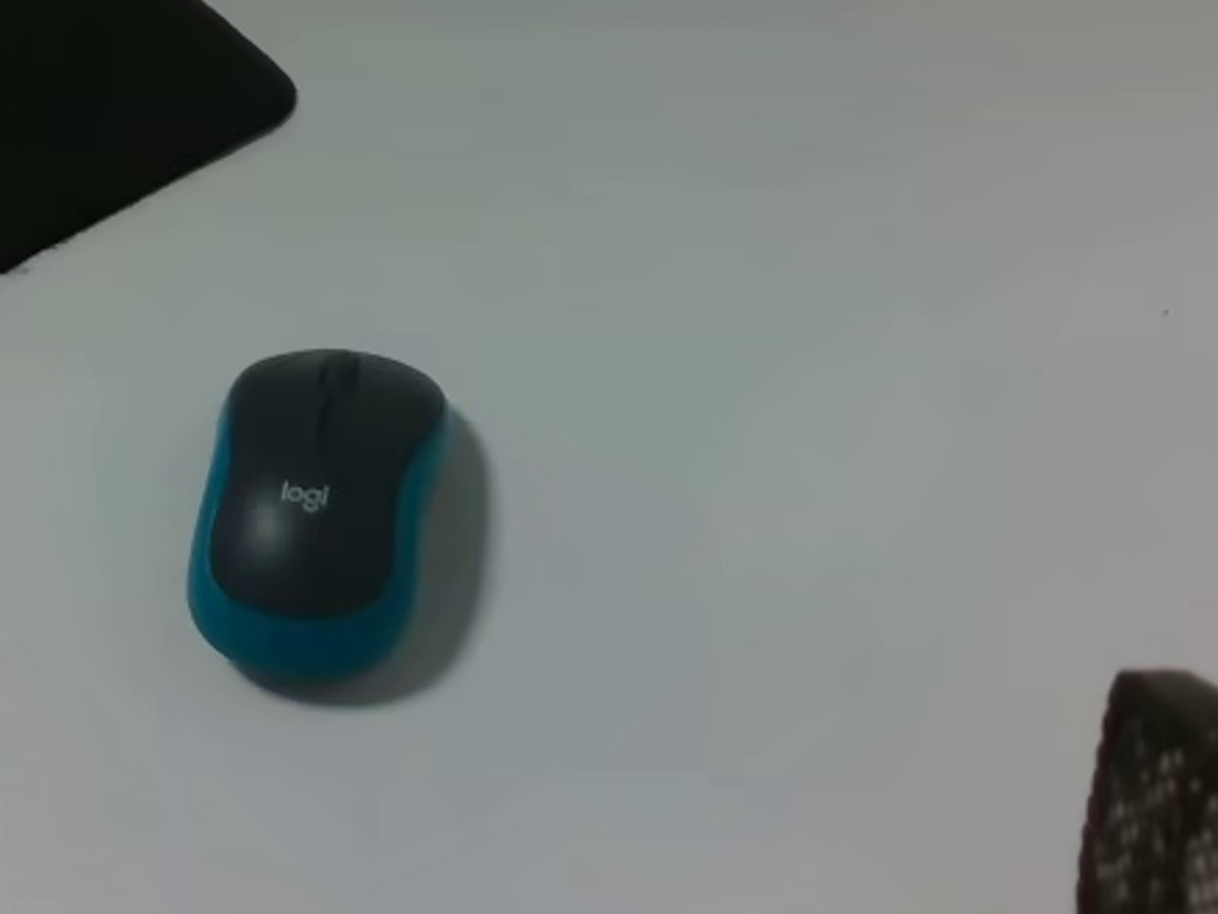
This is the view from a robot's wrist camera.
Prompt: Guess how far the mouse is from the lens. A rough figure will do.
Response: About 0.40 m

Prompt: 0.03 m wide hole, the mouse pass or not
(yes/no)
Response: No

